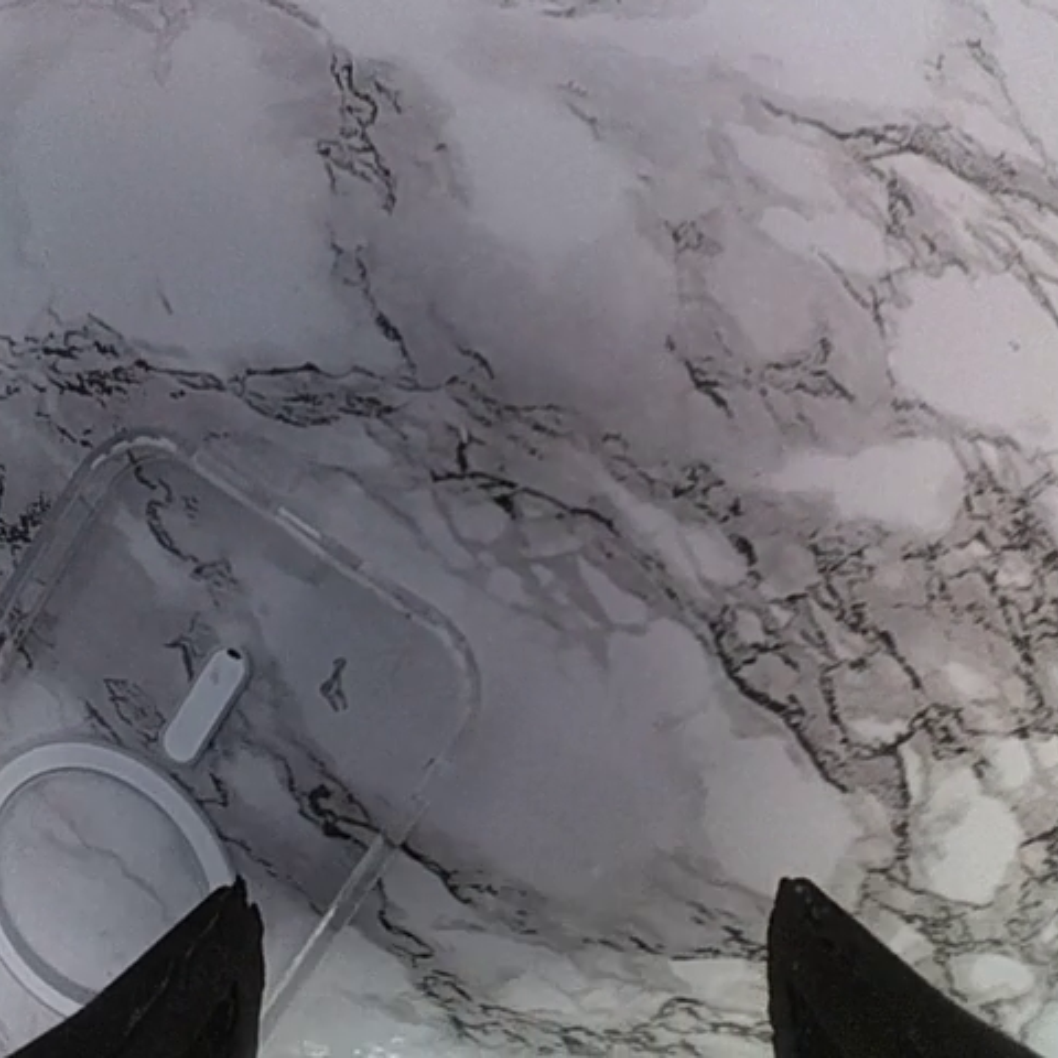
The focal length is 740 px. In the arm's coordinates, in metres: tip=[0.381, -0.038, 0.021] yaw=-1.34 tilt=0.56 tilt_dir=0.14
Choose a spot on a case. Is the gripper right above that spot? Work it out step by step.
Case: at (73, 814)
Going straight down, the gripper lands at: (506, 888)
Offset right in the image ≈ -0.076 m
Offset up in the image ≈ 0.009 m
Image right, in the arm's axes = (cos(yaw), sin(yaw)) = (cos(-1.34), sin(-1.34)) = (0.229, -0.973)
Image up, in the arm's axes = (-sin(yaw), cos(yaw)) = (0.973, 0.229)
Move = offset right × image right + offset up × image up = -0.076 × (0.229, -0.973) + 0.009 × (0.973, 0.229) = (-0.009, 0.076) m
New position = tip + move = (0.381, -0.038) + (-0.009, 0.076) = (0.372, 0.038) m
Length of the move = √((-0.009)² + 0.076²) = 0.077 m
Lined up (within 0.02 m)? 0.077 ≥ 0.02, so no
